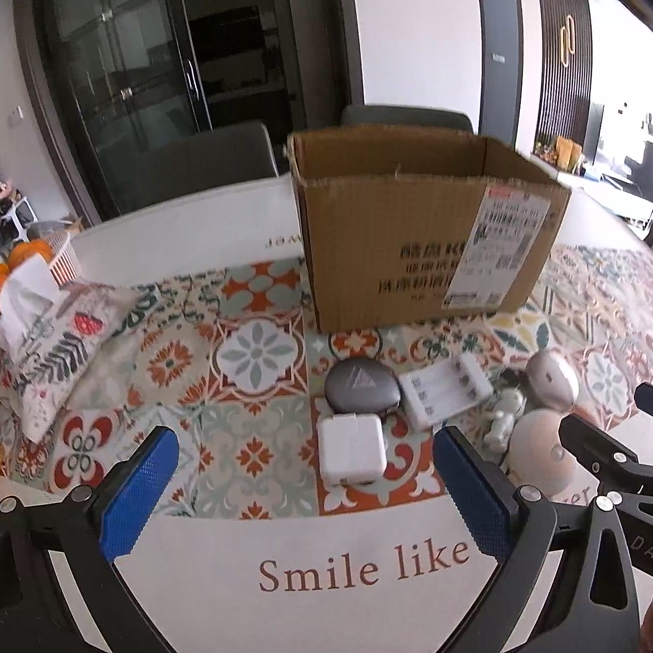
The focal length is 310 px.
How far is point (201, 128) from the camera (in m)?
1.178
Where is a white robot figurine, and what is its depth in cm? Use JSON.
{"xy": [511, 404], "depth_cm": 20.1}
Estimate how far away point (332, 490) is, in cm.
20.7
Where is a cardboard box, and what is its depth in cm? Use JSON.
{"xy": [422, 223], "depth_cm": 20.4}
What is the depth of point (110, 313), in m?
0.321
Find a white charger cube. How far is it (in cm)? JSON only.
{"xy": [352, 452], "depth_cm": 19.6}
